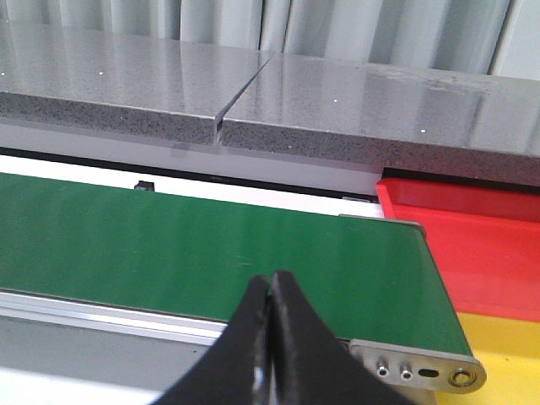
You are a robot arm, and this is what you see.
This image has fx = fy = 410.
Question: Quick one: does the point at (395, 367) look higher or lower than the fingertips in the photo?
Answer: Lower.

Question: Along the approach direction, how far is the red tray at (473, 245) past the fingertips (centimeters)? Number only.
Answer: 34.1

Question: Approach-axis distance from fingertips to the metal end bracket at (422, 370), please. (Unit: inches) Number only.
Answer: 3.9

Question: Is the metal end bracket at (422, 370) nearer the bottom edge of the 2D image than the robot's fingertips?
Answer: Yes.

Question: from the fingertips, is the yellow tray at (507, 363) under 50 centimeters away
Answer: Yes.

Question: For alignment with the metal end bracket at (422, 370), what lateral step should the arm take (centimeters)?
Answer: right by 8.8

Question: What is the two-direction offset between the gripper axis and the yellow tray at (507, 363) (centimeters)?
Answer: right by 18.6 / down by 17.2

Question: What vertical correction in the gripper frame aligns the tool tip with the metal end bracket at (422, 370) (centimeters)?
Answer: down by 11.6

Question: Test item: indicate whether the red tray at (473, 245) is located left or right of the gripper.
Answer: right

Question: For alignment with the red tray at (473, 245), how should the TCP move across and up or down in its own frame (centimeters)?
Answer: right by 23.6 / down by 15.8

